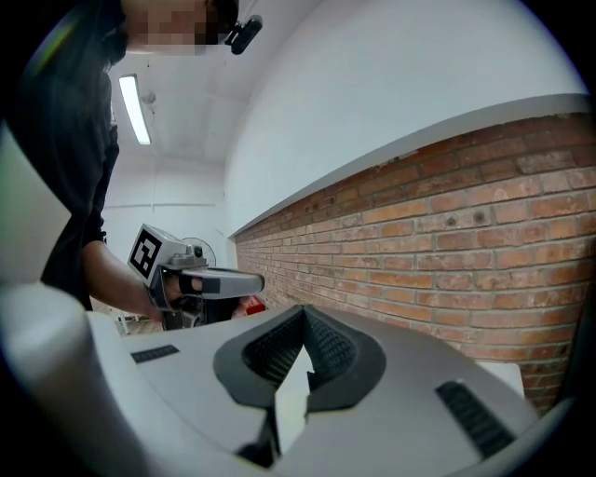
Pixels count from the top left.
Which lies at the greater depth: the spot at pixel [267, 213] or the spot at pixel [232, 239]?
spot at pixel [232, 239]
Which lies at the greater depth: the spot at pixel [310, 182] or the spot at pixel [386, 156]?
spot at pixel [310, 182]
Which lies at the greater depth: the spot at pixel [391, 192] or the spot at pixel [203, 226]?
spot at pixel [203, 226]
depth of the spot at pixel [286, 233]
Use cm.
102.4
